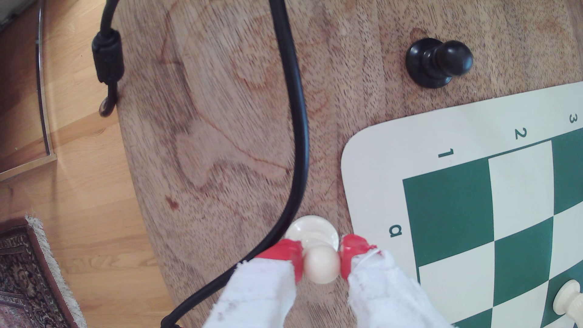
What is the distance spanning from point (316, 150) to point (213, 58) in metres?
0.049

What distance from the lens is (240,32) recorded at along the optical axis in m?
0.121

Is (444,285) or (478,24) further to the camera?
(444,285)

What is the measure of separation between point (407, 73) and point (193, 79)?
7.5 centimetres

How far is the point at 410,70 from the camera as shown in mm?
121

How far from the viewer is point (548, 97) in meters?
0.123

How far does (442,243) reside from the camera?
13.7cm

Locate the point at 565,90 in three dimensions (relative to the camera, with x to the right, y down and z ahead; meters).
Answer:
(0.115, -0.037, 0.122)

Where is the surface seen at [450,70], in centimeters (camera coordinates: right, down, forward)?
(4.2, -3.0, 9.8)

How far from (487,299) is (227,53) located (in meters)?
0.151

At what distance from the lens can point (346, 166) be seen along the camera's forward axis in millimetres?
129

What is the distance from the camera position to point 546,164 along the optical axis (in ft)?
0.426

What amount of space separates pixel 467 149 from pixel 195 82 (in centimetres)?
10.2

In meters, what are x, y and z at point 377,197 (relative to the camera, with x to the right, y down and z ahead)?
(0.025, 0.009, 0.132)

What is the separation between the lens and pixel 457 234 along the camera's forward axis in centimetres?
13.6

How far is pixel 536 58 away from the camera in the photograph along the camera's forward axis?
12.0 centimetres

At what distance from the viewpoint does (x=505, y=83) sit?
0.123m

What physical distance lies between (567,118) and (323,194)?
0.380 feet
